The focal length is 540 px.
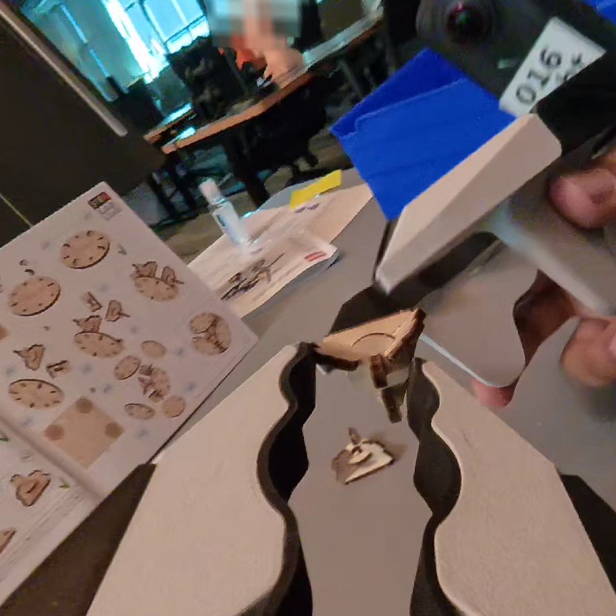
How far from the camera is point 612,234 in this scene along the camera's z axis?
7.52 inches

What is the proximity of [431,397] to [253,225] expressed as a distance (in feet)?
2.359

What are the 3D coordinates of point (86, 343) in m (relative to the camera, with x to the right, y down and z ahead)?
(-0.155, 0.033, 0.416)

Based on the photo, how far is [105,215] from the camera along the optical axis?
461 mm

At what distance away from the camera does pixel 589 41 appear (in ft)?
0.733

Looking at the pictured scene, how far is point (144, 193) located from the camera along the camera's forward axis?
489.9cm

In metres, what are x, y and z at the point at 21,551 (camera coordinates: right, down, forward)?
(-0.182, 0.161, 0.349)

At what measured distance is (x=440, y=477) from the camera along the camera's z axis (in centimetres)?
9.8

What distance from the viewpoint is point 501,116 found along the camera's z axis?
0.422 metres

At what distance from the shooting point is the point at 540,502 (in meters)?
0.079

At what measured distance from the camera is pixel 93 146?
497mm

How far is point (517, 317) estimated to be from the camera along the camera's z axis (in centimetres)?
21.4

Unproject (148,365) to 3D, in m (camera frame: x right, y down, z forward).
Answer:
(-0.118, 0.050, 0.429)
